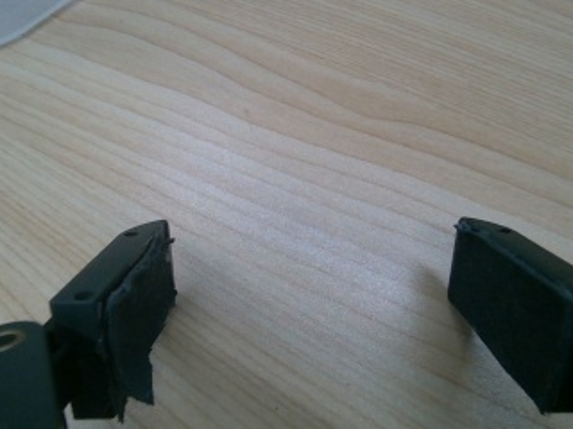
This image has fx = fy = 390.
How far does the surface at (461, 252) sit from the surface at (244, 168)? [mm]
70 millimeters.
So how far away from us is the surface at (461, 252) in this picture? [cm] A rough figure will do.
9 centimeters.
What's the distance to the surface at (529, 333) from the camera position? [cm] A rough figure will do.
7 centimeters.
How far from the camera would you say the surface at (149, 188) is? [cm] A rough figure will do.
12 centimeters.
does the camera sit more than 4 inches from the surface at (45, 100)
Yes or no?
Yes.
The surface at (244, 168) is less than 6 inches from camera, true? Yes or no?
Yes.
